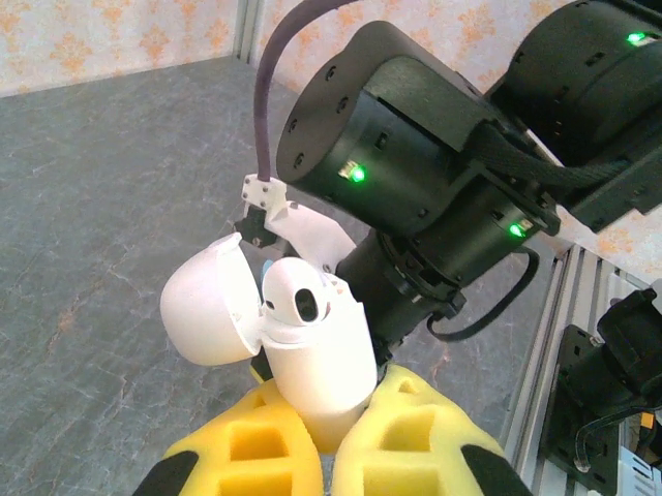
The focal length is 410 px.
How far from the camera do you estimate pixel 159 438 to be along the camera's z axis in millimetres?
298

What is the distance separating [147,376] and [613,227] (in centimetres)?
68.5

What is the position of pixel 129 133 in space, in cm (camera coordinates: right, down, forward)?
(-26.2, -15.4, 54.0)

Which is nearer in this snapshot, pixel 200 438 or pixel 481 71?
pixel 200 438

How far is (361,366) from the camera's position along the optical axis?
0.244ft

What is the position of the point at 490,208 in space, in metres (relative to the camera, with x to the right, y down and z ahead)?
(0.072, -0.018, 0.176)

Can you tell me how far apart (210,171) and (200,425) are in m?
0.330

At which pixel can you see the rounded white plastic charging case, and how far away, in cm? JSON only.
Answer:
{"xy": [322, 362], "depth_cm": 7.1}

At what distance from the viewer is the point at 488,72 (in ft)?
2.063

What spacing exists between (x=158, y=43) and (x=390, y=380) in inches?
30.14

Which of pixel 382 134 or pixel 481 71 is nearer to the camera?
pixel 382 134

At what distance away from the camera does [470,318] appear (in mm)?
480

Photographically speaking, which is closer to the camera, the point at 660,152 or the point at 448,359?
the point at 660,152

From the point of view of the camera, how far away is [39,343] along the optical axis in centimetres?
32.0

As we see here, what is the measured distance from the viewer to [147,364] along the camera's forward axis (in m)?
0.334

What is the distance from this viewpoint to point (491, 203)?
0.575 ft

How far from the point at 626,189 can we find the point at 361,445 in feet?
0.466

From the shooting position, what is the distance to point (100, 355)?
32.7cm
